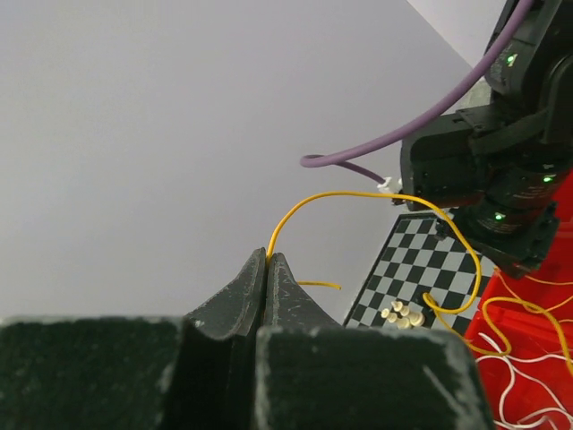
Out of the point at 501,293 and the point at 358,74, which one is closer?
the point at 501,293

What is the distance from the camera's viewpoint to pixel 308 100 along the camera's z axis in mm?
781

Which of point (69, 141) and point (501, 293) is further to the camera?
point (69, 141)

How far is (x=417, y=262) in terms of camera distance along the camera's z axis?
0.67 meters

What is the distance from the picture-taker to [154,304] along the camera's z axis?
0.69 metres

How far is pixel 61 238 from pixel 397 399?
2.420 ft

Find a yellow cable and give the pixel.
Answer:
(354, 193)

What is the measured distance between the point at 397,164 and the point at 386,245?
0.21 m

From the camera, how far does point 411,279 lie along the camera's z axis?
2.162 feet

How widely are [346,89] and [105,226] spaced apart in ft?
1.95

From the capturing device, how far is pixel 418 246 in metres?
0.70

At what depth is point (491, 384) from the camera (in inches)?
16.30

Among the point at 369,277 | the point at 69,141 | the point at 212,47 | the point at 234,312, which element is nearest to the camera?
the point at 234,312

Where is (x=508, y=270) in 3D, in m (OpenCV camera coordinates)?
(0.247, 0.059, 0.385)

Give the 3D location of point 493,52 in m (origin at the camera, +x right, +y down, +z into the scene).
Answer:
(0.129, -0.102, 0.215)

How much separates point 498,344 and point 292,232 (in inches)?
17.58

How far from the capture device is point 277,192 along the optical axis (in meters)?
0.76

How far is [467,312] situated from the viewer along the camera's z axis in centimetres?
51.8
